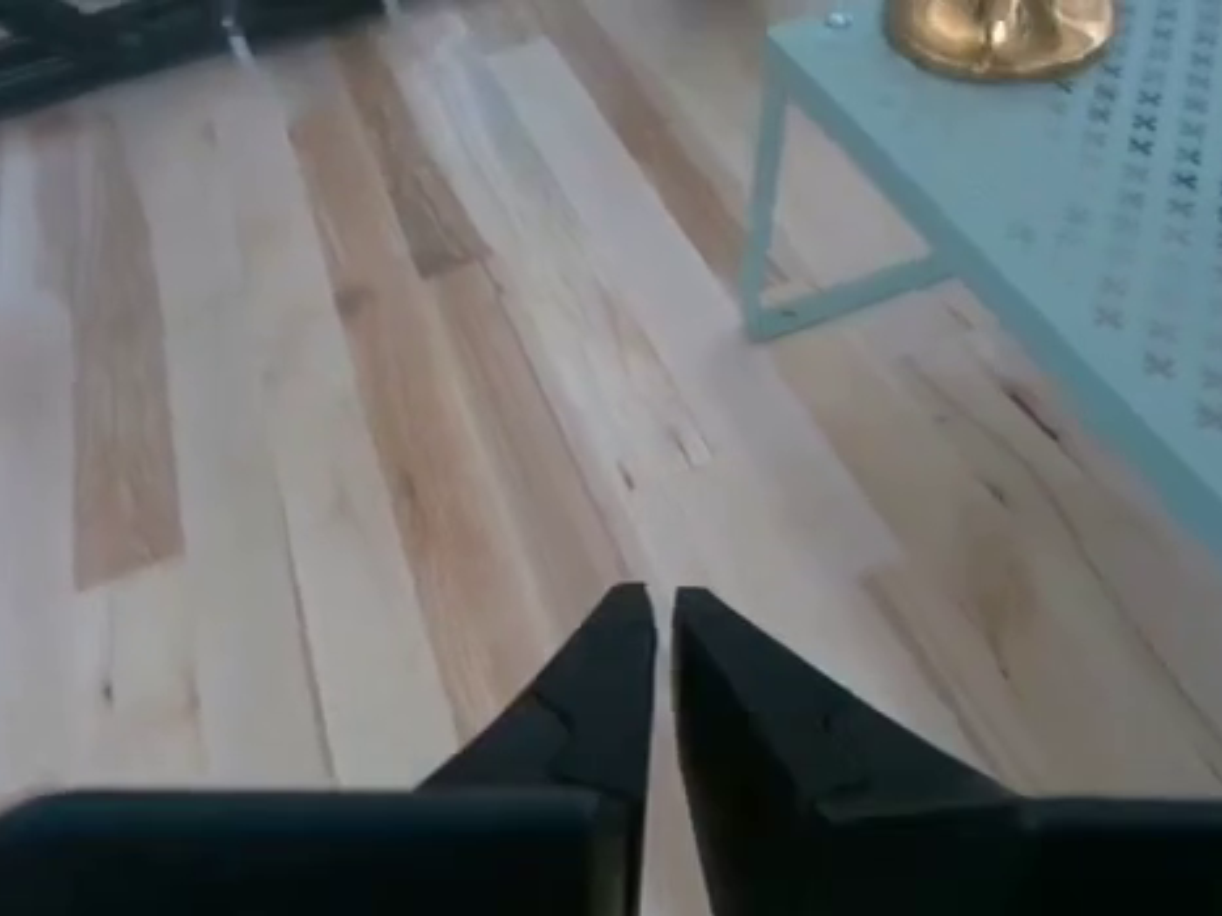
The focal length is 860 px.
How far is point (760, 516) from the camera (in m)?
0.323
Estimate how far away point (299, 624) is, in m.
0.318
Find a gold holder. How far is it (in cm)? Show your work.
Position in the image: (985, 40)
Edges: (890, 40), (1108, 40)
Size in pixels = 1108 - 890 = 218 px
True size ≈ 5.9 cm
Distance from the camera = focal length × true size / size in pixels = 860 × 5.9 / 218 = 23.3 cm
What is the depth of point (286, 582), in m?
0.330
